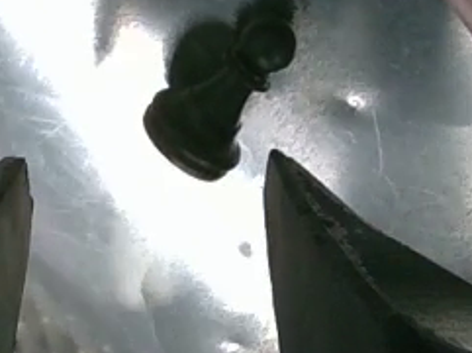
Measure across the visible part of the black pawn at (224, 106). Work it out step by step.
Actual span ≈ 3.2 cm
Opposite edges: (165, 154), (294, 52)
Apparent span = √((294 − 165)² + (154 − 52)²) = 164 px
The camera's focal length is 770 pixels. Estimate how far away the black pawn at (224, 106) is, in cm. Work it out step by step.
Depth = focal length × actual span / apparent span = 770 × 3.2 / 164 = 15.0 cm
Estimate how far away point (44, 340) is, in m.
0.215
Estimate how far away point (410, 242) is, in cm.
17.1
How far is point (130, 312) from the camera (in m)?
0.202
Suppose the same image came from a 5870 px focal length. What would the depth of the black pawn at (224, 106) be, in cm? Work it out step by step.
Depth = focal length × actual span / apparent span = 5870 × 3.2 / 164 = 114.5 cm
